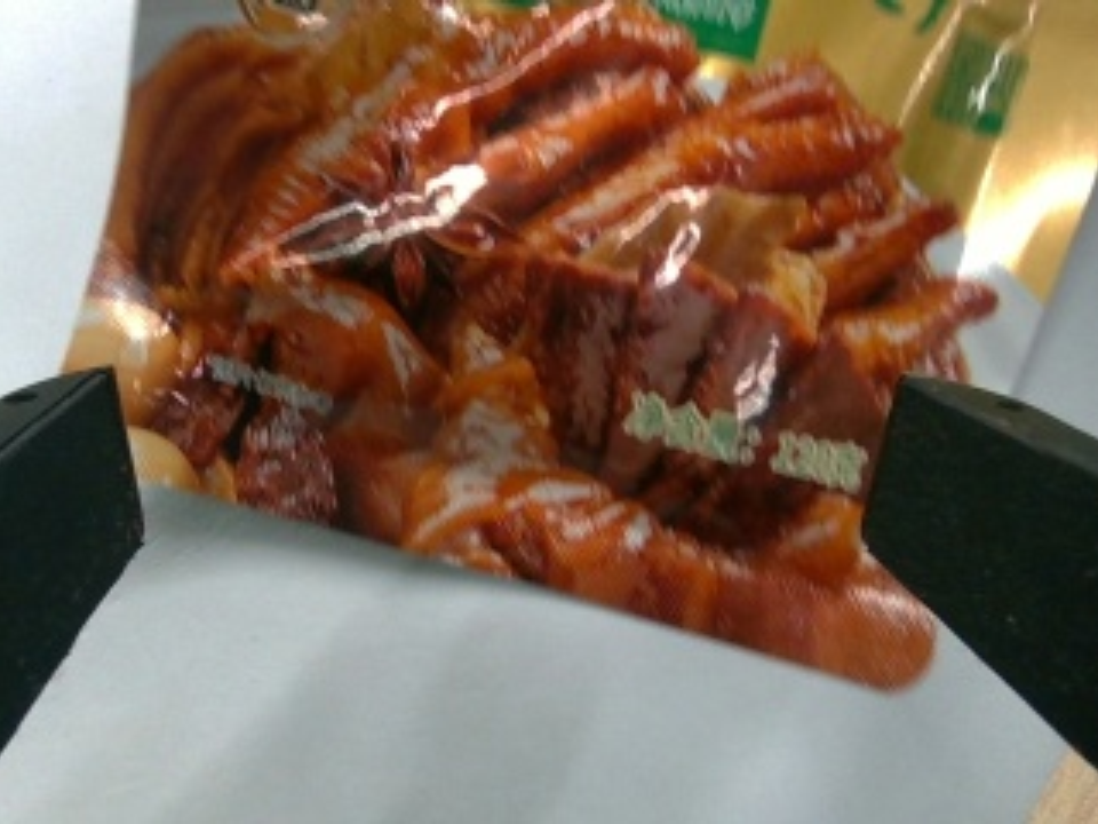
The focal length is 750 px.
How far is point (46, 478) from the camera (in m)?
0.07
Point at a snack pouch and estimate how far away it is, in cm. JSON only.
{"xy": [543, 259], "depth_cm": 14.2}
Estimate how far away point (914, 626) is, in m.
0.13
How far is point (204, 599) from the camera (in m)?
0.15
